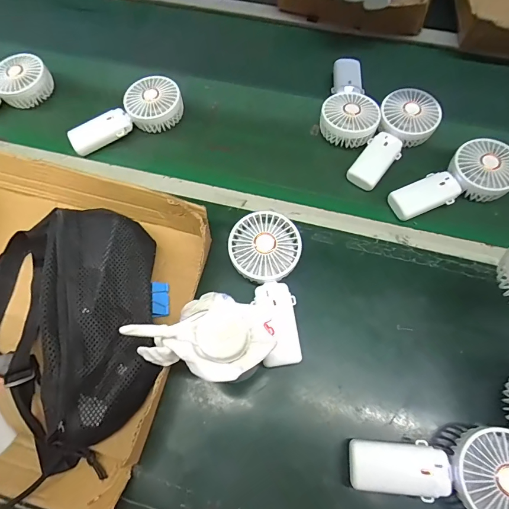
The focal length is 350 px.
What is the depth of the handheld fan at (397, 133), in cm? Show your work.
Opposite edges: (421, 89), (369, 191)
Physical size ~ 17.5 cm
Size in pixels = sqrt((421 - 369)**2 + (191 - 89)**2) = 114 px
Depth = focal length * physical size / size in pixels = 350 * 17.5 / 114 = 53.7 cm
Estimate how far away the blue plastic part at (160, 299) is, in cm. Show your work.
Opposite edges: (160, 282), (160, 317)
Physical size ~ 4.4 cm
Size in pixels = 317 - 282 = 35 px
Depth = focal length * physical size / size in pixels = 350 * 4.4 / 35 = 44.0 cm
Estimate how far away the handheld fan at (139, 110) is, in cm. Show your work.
Opposite edges: (66, 135), (183, 99)
Physical size ~ 19.3 cm
Size in pixels = sqrt((183 - 66)**2 + (135 - 99)**2) = 122 px
Depth = focal length * physical size / size in pixels = 350 * 19.3 / 122 = 55.4 cm
